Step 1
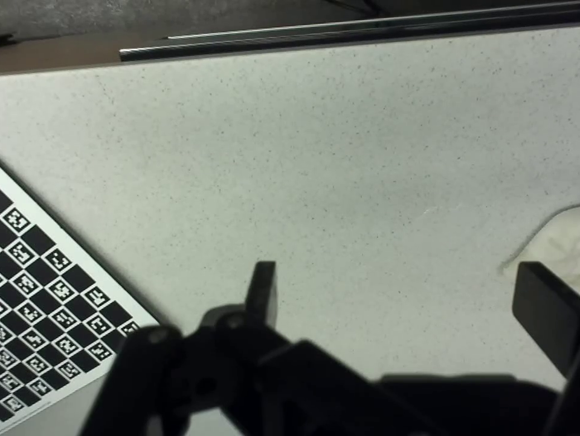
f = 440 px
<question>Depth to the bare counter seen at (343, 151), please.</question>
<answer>0.444m.</answer>
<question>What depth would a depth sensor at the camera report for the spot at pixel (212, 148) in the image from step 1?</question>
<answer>0.456m.</answer>
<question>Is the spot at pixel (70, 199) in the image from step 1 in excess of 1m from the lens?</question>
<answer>No.</answer>
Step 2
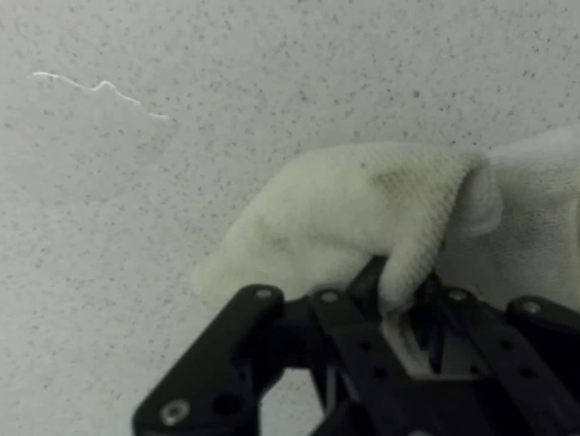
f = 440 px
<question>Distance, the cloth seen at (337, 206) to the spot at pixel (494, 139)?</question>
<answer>0.087m.</answer>
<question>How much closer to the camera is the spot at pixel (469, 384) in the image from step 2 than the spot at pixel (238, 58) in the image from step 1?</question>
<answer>0.322m.</answer>
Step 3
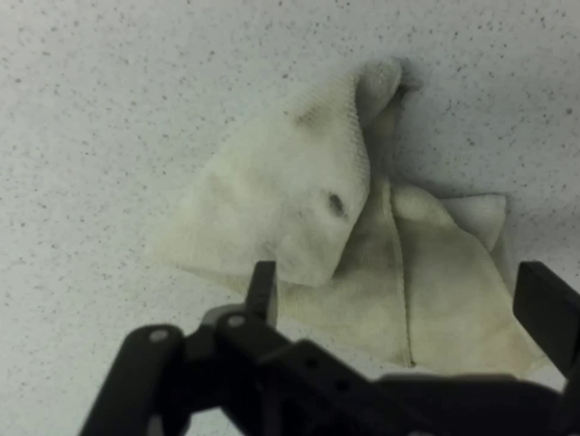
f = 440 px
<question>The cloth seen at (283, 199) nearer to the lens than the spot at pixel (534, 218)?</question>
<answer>Yes.</answer>
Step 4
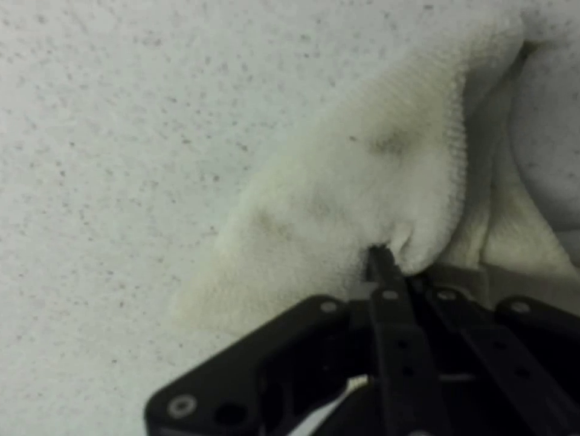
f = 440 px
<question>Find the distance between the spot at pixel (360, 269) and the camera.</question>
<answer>0.162m.</answer>
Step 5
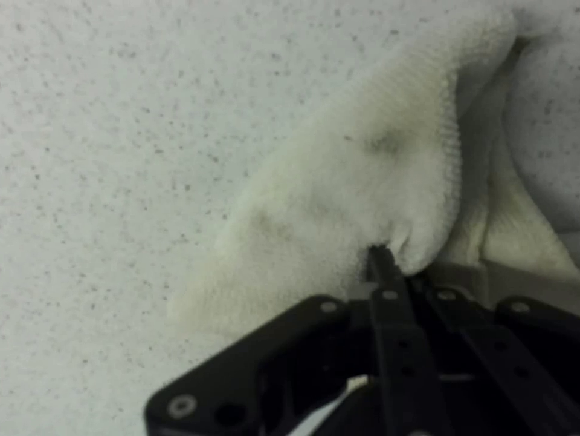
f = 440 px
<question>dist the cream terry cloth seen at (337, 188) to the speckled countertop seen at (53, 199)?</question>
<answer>0.124m.</answer>
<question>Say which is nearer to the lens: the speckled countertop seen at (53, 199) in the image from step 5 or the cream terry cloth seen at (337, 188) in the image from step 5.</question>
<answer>The cream terry cloth.</answer>
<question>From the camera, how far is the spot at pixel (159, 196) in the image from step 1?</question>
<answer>0.490m.</answer>
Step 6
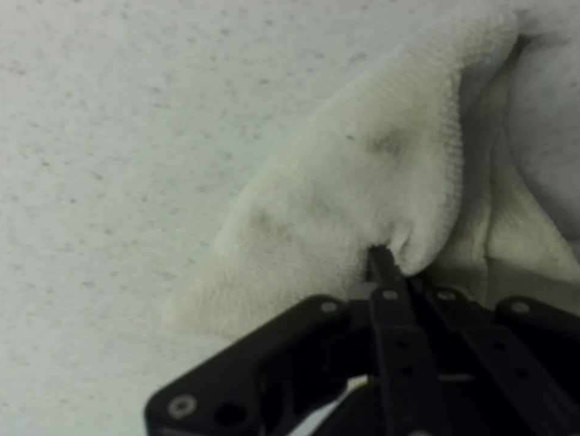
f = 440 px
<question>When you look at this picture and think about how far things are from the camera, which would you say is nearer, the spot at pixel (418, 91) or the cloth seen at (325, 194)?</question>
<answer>The spot at pixel (418, 91).</answer>
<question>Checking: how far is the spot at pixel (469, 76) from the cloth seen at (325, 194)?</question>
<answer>0.058m.</answer>
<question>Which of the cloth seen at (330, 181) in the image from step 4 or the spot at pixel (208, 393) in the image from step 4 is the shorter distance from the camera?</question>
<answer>The spot at pixel (208, 393) in the image from step 4.</answer>
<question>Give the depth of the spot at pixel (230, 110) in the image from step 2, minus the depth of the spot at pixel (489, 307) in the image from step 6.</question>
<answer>0.039m.</answer>
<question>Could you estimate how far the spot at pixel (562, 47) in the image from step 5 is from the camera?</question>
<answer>0.136m.</answer>
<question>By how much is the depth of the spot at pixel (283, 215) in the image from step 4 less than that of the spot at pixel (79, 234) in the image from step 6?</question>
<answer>0.036m.</answer>
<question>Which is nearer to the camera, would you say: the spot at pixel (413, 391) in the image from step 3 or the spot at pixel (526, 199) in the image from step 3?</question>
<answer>The spot at pixel (413, 391) in the image from step 3.</answer>
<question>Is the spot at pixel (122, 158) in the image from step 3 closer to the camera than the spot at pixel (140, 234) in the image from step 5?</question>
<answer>No.</answer>
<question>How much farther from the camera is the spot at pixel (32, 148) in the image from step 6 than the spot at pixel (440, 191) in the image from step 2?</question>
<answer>0.039m.</answer>
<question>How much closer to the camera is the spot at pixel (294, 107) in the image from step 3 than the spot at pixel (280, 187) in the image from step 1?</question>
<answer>0.262m.</answer>
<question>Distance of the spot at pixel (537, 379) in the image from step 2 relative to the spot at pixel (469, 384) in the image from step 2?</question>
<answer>0.013m.</answer>
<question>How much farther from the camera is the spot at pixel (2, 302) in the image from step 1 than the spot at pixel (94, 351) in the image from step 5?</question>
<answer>0.338m.</answer>
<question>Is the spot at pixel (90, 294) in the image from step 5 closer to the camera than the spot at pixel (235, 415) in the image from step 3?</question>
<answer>No.</answer>
